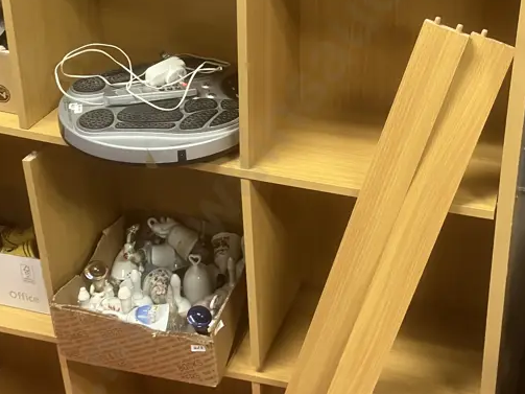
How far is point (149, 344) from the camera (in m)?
1.618
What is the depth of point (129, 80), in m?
1.528
